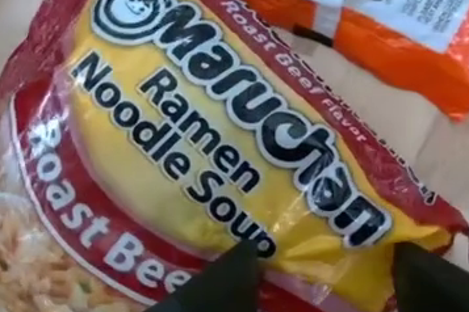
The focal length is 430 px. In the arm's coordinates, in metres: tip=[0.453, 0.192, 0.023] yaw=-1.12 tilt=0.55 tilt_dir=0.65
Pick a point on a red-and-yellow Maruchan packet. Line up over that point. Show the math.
Red-and-yellow Maruchan packet: at (217, 172)
Going straight down, the gripper lands at: (328, 261)
Error right in the image ≈ -0.022 m
Error up in the image ≈ 0.018 m
Image right, in the arm's axes = (cos(yaw), sin(yaw)) = (cos(-1.12), sin(-1.12)) = (0.436, -0.900)
Image up, in the arm's axes = (-sin(yaw), cos(yaw)) = (0.900, 0.436)
Move = error right × image right + error up × image up = -0.022 × (0.436, -0.900) + 0.018 × (0.900, 0.436) = (0.007, 0.028) m
Target = tip + move = (0.453, 0.192) + (0.007, 0.028) = (0.460, 0.220) m
Distance to move = √(0.007² + 0.028²) = 0.029 m
Lined up before the move (within 0.02 m)? 0.029 ≥ 0.02, so no
